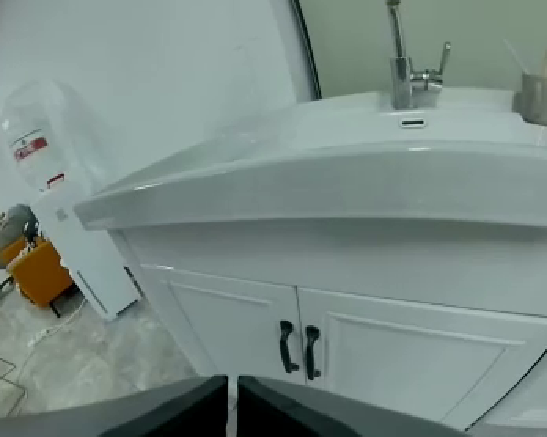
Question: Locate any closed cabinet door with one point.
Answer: column 225, row 323

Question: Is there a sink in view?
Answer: yes

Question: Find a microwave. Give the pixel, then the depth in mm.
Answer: I don't see a microwave.

